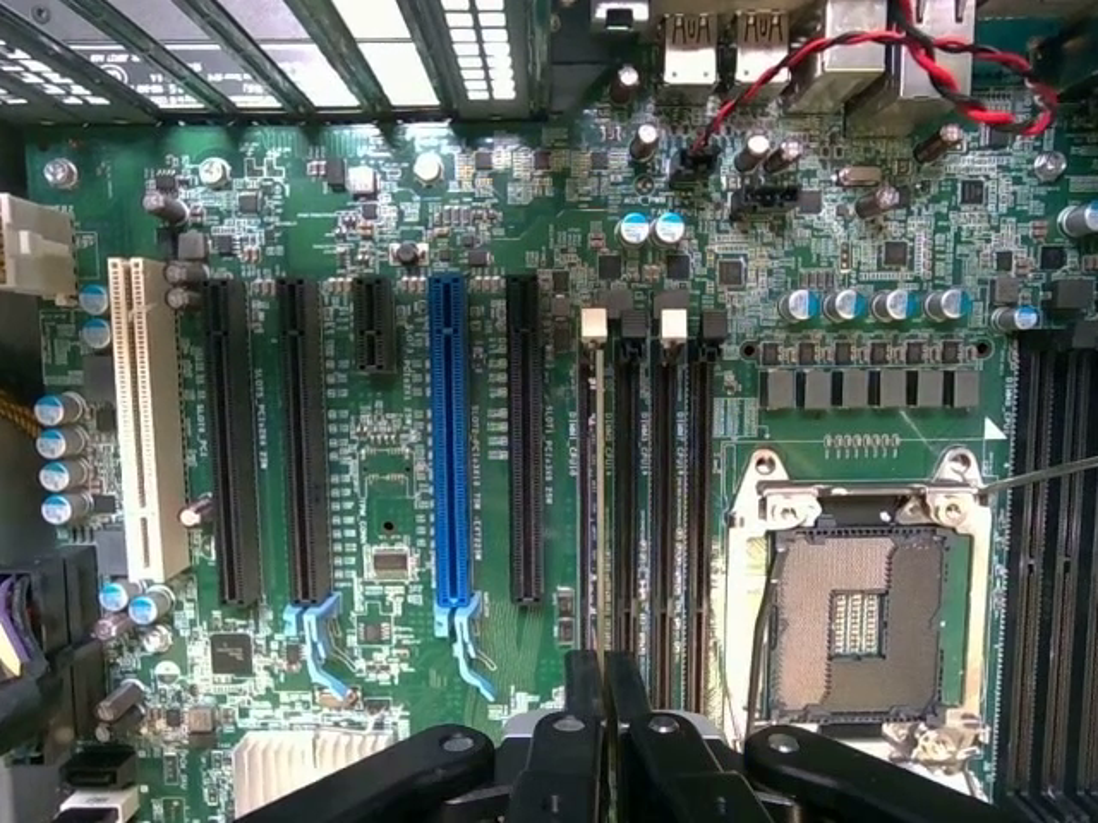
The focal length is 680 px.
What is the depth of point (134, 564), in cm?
18.0
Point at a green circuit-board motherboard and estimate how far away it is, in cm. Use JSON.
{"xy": [429, 359], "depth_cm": 18.6}
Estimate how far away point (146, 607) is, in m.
0.189
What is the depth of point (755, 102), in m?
0.184
